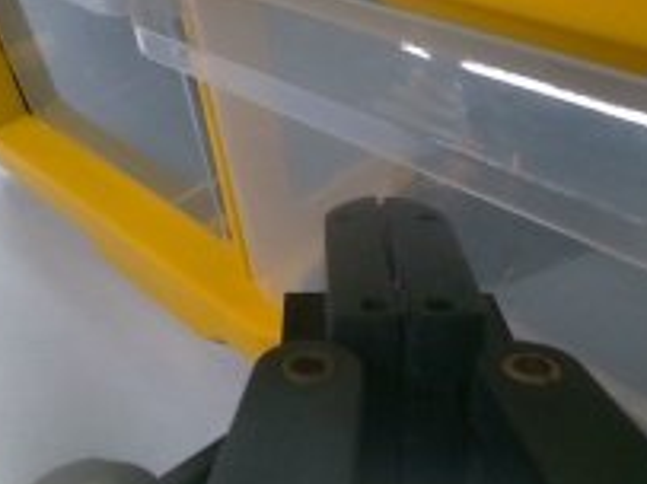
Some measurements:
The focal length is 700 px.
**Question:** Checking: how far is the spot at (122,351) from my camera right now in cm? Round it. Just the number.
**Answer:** 19

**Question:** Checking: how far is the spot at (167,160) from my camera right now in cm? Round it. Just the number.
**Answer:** 18

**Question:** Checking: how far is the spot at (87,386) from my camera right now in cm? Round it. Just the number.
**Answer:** 18

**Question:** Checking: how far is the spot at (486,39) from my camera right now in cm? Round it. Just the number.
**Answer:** 7

